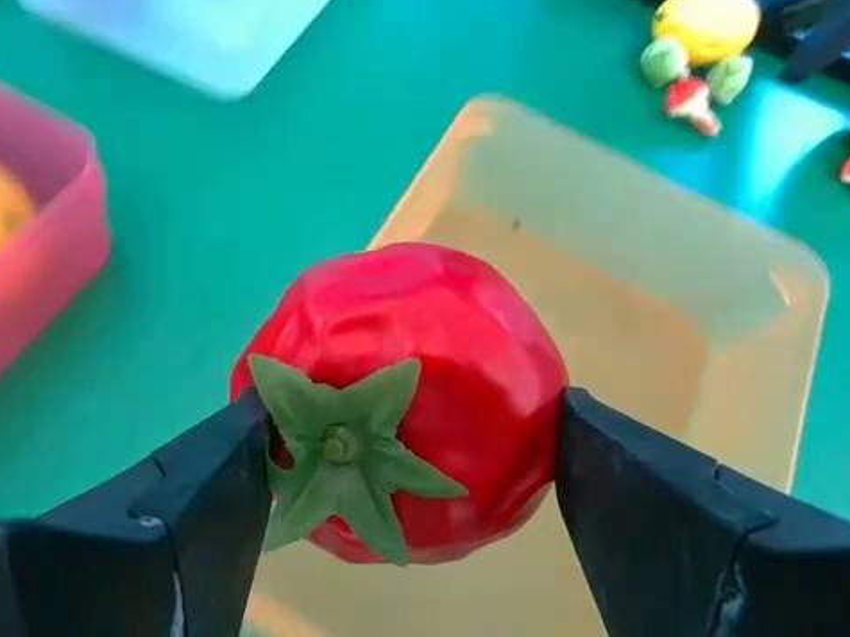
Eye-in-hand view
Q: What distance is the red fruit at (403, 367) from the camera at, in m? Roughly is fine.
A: 0.09
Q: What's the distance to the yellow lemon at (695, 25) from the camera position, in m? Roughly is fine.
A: 0.38
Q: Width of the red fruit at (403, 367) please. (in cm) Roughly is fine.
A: 5
